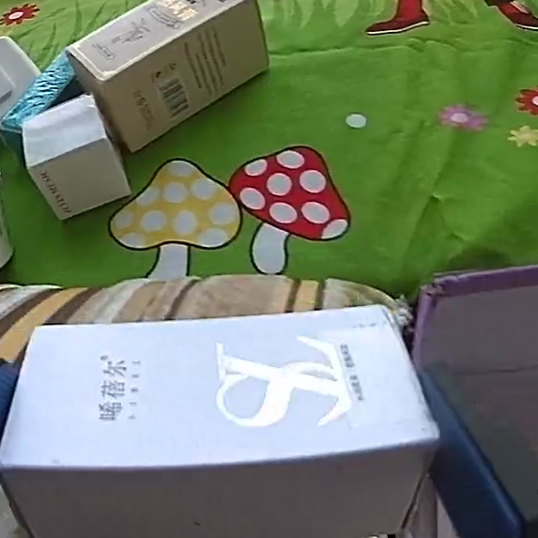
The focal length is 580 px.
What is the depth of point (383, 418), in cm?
9.9
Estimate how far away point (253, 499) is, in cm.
9.7
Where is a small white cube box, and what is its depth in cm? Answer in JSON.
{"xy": [76, 158], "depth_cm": 26.4}
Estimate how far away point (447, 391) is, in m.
0.100
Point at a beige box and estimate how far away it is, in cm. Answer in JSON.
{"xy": [170, 55], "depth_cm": 28.6}
